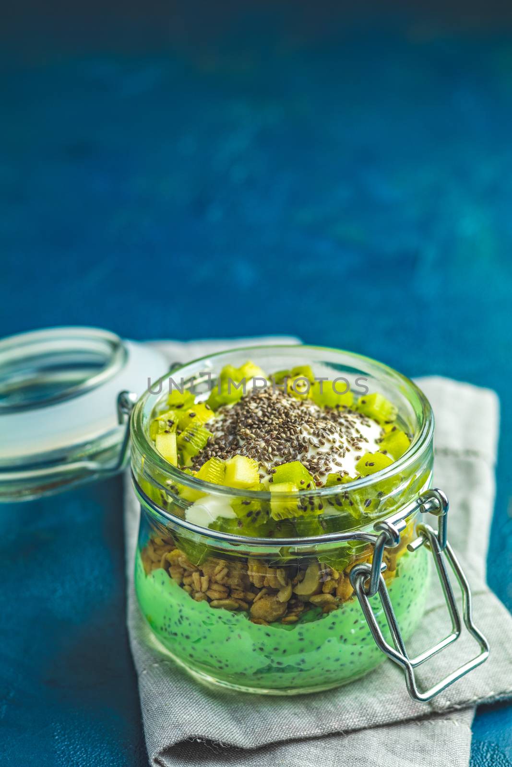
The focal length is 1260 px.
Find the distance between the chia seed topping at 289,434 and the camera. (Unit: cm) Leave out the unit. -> 40.2
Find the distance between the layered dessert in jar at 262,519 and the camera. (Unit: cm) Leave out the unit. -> 37.3
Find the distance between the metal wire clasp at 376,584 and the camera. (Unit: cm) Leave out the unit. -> 37.0
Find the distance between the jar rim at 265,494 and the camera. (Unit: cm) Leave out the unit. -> 37.1
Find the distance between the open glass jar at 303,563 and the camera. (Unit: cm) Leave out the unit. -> 37.7
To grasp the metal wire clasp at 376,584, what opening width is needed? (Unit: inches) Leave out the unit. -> 1.3
